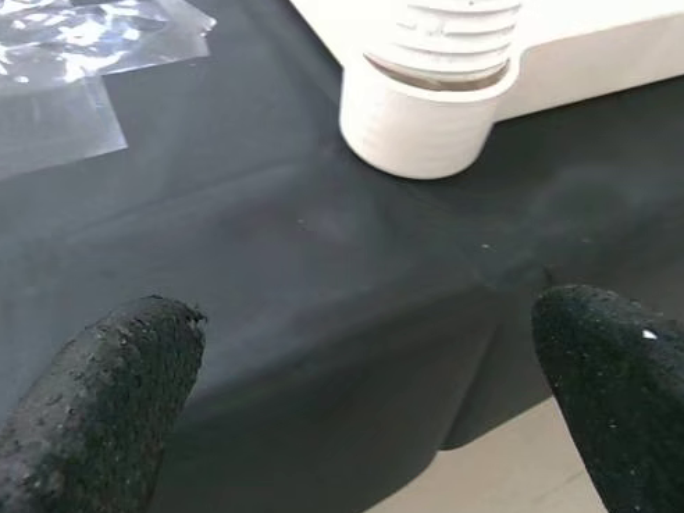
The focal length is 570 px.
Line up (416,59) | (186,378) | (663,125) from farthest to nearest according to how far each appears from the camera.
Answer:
(663,125) > (416,59) > (186,378)

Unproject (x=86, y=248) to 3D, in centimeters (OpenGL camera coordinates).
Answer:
(-9.5, 0.3, -20.7)

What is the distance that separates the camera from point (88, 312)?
190 millimetres

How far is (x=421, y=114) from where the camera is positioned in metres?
0.205

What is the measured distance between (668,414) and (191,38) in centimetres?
28.9

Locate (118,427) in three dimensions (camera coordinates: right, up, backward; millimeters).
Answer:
(-27, -21, -67)

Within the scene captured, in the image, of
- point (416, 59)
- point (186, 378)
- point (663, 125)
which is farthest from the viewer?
point (663, 125)

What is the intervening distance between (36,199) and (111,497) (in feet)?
0.626

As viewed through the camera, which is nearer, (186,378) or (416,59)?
(186,378)

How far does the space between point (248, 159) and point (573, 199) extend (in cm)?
13.8

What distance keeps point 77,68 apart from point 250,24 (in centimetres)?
9.3

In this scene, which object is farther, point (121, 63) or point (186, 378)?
point (121, 63)

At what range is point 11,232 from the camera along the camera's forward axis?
21.0 centimetres

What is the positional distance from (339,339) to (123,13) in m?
0.230

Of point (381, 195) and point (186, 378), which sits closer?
point (186, 378)

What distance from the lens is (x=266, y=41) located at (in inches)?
11.77

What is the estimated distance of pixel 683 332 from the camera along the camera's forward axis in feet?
0.252

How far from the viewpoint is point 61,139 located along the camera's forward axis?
0.243m

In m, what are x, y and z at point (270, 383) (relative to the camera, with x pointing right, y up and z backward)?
(-0.023, -0.042, -0.183)

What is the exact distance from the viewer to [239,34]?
301 mm

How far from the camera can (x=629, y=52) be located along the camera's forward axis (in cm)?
24.1

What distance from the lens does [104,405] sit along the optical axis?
0.066 metres

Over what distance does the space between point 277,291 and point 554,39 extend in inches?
5.55
